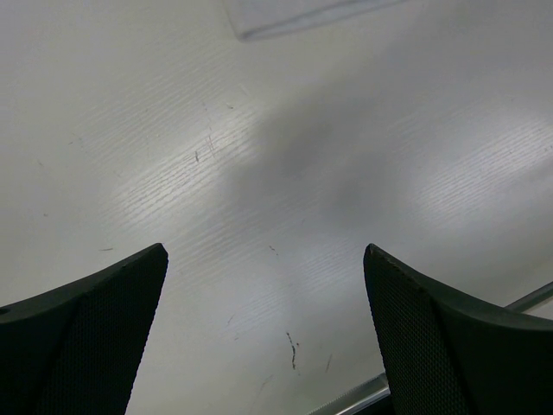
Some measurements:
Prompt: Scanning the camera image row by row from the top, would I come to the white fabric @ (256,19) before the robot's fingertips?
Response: Yes.

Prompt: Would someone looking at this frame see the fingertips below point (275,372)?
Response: No.

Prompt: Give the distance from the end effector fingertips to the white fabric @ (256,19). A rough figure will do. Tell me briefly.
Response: Around 0.20 m to the white fabric.

